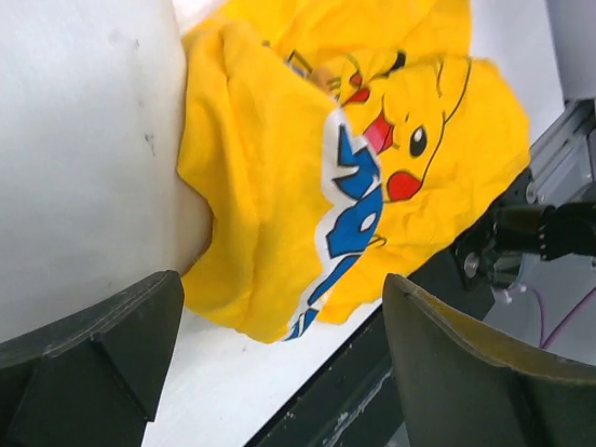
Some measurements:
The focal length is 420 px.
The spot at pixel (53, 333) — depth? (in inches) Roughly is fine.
3 inches.
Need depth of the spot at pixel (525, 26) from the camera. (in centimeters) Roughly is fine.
56 centimeters from the camera.
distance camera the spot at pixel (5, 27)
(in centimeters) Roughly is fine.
Depth: 11 centimeters.
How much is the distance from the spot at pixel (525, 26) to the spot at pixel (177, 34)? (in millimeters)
545 millimeters
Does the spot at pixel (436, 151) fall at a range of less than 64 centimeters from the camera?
yes
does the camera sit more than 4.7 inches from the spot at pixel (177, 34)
yes
